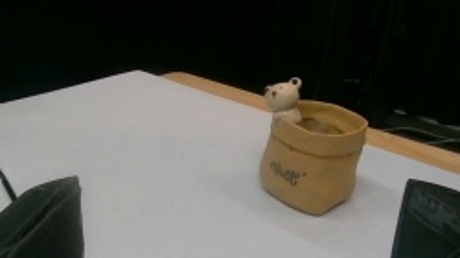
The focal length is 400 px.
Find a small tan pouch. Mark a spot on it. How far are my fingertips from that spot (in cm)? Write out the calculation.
Where the fingertips would meet: pixel (229, 205), depth ≈ 11.2 cm
Small tan pouch: pixel (311, 157), depth ≈ 32.0 cm
Ahead = object depth − fingertip depth = 32.0 − 11.2 = 20.8 cm
Right of the fingertips ≈ 8.2 cm
Down from the fingertips ≈ -2.6 cm
Distance = √(ahead² + right² + down²) = √(20.8² + 8.2² + (-2.6)²) = 22.5 cm
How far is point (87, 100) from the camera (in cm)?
60.4
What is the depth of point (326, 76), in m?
1.58
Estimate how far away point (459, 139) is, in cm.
190.6
